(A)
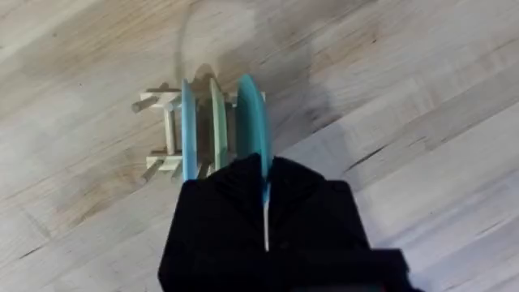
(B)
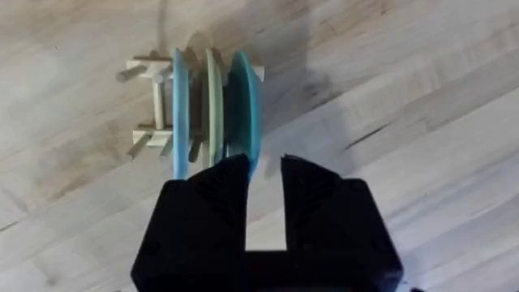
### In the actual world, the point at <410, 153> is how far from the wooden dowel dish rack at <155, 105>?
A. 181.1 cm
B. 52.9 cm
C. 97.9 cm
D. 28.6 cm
D.

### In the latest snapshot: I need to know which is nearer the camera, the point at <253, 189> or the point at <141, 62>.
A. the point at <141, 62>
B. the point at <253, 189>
A.

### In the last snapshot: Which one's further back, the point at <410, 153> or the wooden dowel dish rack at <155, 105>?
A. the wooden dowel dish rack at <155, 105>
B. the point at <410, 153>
B.

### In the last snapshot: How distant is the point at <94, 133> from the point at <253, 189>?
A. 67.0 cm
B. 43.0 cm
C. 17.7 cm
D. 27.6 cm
C.

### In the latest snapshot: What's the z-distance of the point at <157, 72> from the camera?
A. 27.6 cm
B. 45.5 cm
A.

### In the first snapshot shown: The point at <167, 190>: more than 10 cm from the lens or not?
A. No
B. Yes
B.

